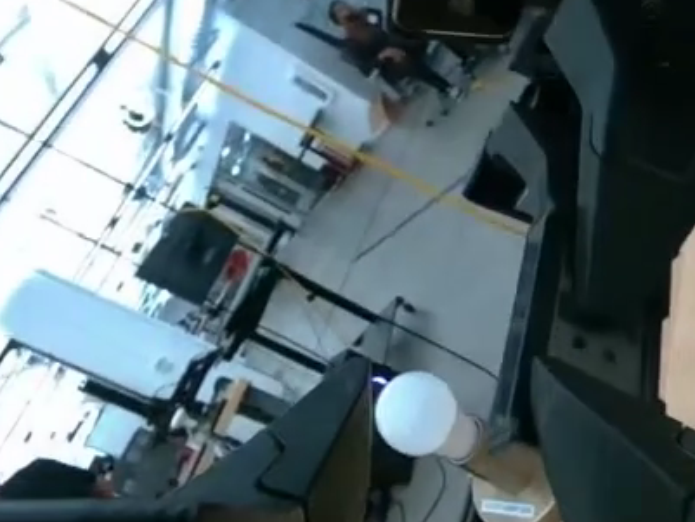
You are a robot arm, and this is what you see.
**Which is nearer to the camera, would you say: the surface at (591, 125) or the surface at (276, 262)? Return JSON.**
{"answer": "surface at (591, 125)"}

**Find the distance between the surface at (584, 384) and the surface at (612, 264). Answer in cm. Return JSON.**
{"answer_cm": 5}

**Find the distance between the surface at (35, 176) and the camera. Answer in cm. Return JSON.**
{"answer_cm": 412}

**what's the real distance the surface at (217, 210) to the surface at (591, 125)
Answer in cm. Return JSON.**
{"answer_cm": 366}

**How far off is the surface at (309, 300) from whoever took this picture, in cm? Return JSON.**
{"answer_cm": 378}

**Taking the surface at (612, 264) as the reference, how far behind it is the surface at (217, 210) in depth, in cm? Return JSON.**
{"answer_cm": 355}

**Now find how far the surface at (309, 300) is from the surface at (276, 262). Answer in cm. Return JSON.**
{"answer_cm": 44}

